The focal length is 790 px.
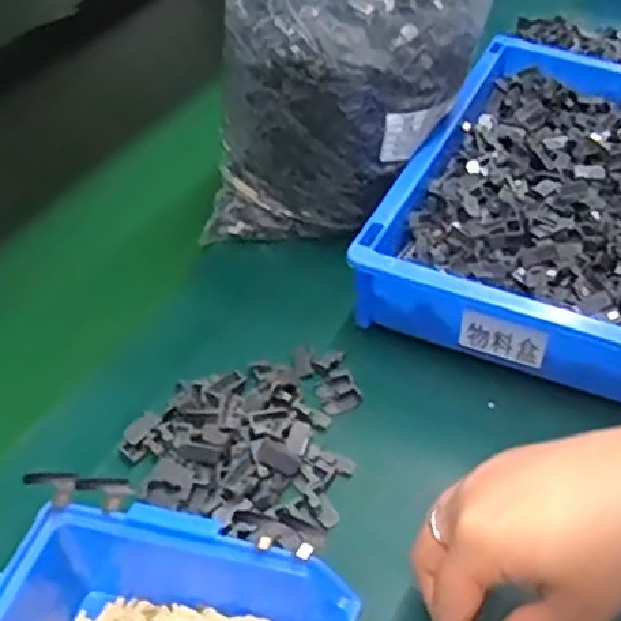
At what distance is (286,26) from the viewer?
456 mm

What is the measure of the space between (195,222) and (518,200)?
0.223 m

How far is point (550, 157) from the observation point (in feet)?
1.822

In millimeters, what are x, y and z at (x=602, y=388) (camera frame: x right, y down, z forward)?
(168, 45, 436)

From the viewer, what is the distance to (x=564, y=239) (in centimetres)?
49.7

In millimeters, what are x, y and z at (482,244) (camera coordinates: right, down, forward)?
(109, -42, 492)

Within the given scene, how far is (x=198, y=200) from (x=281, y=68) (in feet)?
0.447

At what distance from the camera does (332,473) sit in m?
0.416

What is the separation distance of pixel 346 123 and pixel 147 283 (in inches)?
7.40

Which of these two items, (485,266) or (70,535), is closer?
(70,535)

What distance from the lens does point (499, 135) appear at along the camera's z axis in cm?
58.5

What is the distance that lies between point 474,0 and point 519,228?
0.151 meters

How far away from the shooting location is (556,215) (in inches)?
20.02

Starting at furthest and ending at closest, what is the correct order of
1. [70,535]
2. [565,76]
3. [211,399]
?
[565,76]
[211,399]
[70,535]

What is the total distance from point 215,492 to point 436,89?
27.3 centimetres

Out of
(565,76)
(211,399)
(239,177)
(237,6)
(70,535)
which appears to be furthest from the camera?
(565,76)

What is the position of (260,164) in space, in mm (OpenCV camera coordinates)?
(-31, -95, 529)

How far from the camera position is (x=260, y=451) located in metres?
0.413

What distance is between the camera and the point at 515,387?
0.456 m

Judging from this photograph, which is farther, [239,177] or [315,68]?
[239,177]

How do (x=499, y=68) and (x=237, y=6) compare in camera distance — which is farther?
(x=499, y=68)

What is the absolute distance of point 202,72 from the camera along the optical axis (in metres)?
0.592

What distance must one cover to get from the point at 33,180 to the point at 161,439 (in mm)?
289
